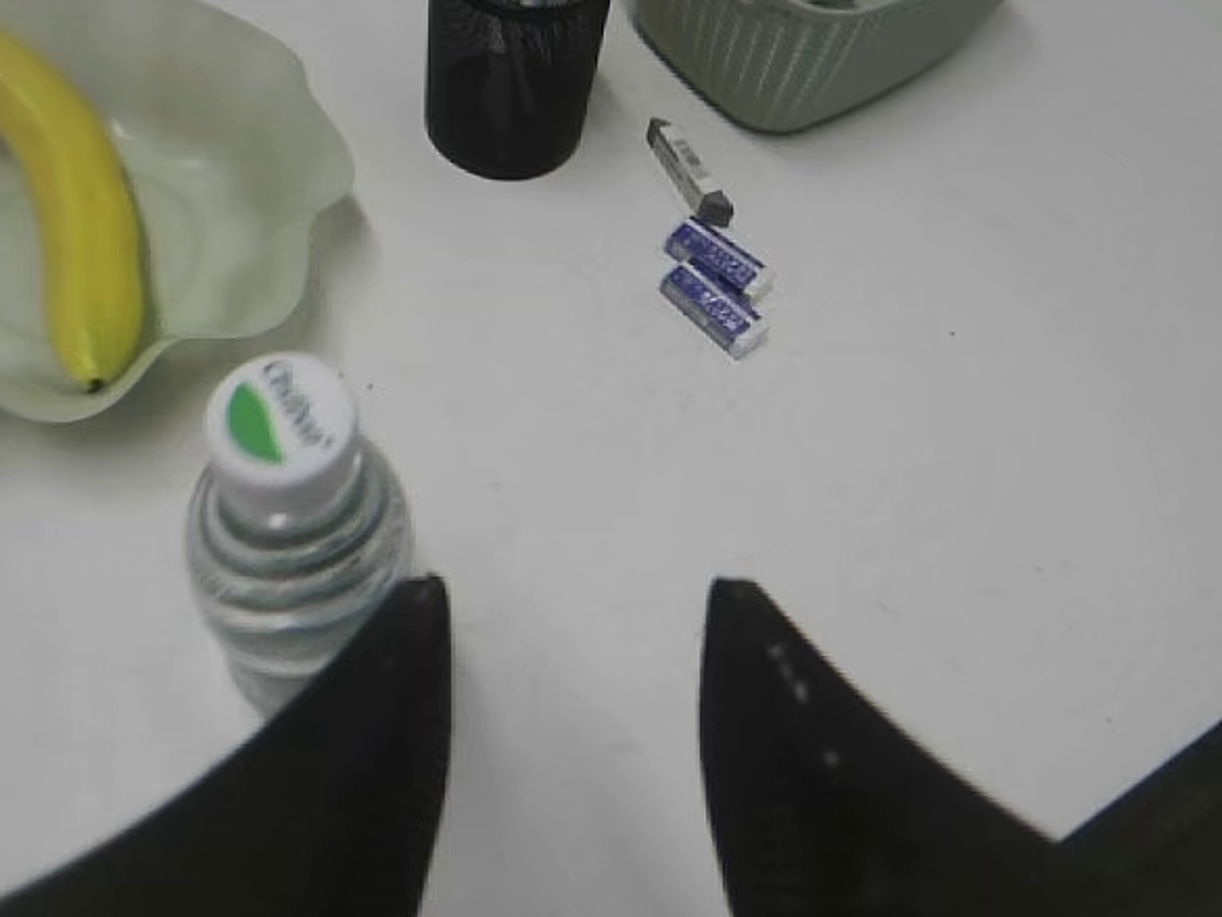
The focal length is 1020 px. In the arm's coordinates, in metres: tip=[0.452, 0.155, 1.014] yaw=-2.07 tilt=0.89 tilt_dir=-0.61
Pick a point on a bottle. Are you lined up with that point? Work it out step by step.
Bottle: pixel (299, 535)
Where the gripper would land if lowered straight down: (456, 857)
Gap right in the image ≈ -0.047 m
Gap up in the image ≈ 0.055 m
Image right, in the arm's axes = (cos(yaw), sin(yaw)) = (cos(-2.07), sin(-2.07)) = (-0.479, -0.878)
Image up, in the arm's axes = (-sin(yaw), cos(yaw)) = (0.878, -0.479)
Move = gap right · image right + gap up · image up = -0.047 · (-0.479, -0.878) + 0.055 · (0.878, -0.479) = (0.071, 0.015) m
Goal = tip + move = (0.452, 0.155) + (0.071, 0.015) = (0.523, 0.170) m
Length of the move = √(0.071² + 0.015²) = 0.073 m
Lined up (within 0.02 m)? 0.073 ≥ 0.02, so no
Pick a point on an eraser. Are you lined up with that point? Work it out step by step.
Eraser: pixel (723, 316)
Where the gripper would land if lowered straight down: (456, 857)
Gap right in the image ≈ 0.102 m
Gap up in the image ≈ 0.212 m
Image right, in the arm's axes = (cos(yaw), sin(yaw)) = (cos(-2.07), sin(-2.07)) = (-0.479, -0.878)
Image up, in the arm's axes = (-sin(yaw), cos(yaw)) = (0.878, -0.479)
Move = gap right · image right + gap up · image up = 0.102 · (-0.479, -0.878) + 0.212 · (0.878, -0.479) = (0.137, -0.191) m
Goal = tip + move = (0.452, 0.155) + (0.137, -0.191) = (0.589, -0.036) m
Length of the move = √(0.137² + (-0.191)²) = 0.235 m
Lined up (within 0.02 m)? 0.235 ≥ 0.02, so no
